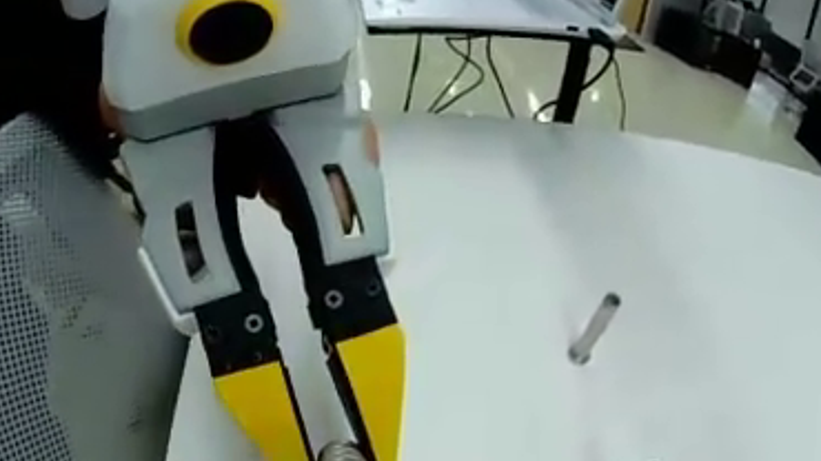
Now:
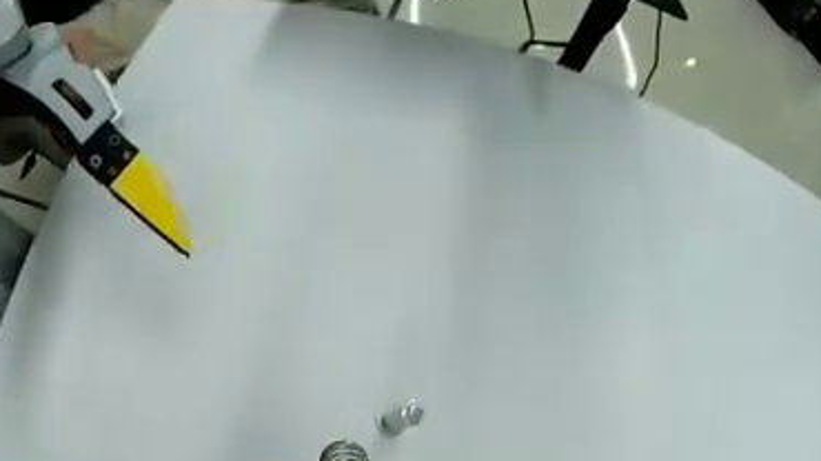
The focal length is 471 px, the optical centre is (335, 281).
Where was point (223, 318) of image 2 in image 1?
[421, 317]
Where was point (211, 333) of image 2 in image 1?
[416, 330]
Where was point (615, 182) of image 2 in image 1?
[636, 185]
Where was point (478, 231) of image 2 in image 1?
[569, 230]
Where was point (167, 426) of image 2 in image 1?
[407, 410]
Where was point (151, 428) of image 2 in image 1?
hidden
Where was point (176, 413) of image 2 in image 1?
[411, 397]
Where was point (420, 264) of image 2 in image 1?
[544, 256]
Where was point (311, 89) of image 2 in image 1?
[408, 164]
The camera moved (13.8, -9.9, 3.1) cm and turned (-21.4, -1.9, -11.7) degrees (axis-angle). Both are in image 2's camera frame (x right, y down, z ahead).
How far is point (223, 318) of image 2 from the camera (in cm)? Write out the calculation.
Match in image 1: (421, 317)
Lens distortion: small
Without the rotation = (421, 317) rotated by (21.4, 1.9, 11.7) degrees = (450, 157)
Shift in x = 450 - 223 = 227 px
Pixels from centre = 450 - 335 = 115 px
Depth = (focal length · move right - pixels from centre · move ahead) / shift = (471 · 13.8 - 115 · 3.1) / 227 = (6499.8 - 356.5) / 227 = 6143.3 / 227 = 27.1 cm
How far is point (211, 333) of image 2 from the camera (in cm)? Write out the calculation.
Match in image 1: (416, 330)
Lens distortion: small
Without the rotation = (416, 330) rotated by (21.4, 1.9, 11.7) degrees = (441, 170)
Shift in x = 441 - 211 = 230 px
Pixels from centre = 441 - 335 = 106 px
Depth = (focal length · move right - pixels from centre · move ahead) / shift = (471 · 13.8 - 106 · 3.1) / 230 = (6499.8 - 328.6) / 230 = 6171.2 / 230 = 26.8 cm
